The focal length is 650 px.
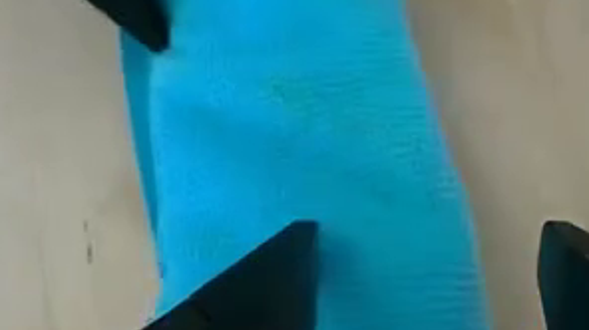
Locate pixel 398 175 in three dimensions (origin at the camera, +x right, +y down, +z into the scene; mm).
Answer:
(21, 2, 130)

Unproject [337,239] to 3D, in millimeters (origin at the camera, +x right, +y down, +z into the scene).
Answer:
(9, 15, 127)

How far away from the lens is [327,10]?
0.14 meters

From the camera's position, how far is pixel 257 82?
5.38 inches

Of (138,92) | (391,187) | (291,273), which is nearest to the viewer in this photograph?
(291,273)

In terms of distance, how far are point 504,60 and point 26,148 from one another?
13.6 cm

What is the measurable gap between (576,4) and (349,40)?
5.3cm

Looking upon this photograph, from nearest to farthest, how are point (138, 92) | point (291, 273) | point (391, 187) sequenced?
point (291, 273) < point (391, 187) < point (138, 92)

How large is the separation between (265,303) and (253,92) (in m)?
0.07

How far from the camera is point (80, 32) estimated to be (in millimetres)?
191

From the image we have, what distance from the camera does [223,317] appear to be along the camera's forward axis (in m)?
0.07

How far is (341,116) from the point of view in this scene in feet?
0.43

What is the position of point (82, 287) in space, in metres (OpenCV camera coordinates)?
(-0.056, 0.033, 0.182)

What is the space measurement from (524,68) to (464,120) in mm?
18

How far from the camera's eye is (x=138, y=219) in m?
0.18

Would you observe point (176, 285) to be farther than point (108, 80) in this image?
No

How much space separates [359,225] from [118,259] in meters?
0.08

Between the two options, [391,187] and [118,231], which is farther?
[118,231]

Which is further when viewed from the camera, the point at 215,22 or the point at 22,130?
the point at 22,130

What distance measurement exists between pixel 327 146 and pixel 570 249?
0.06 meters

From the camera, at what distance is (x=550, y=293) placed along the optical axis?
9.5 centimetres

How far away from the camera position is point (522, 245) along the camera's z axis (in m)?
0.14

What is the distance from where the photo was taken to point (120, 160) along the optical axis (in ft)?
0.60
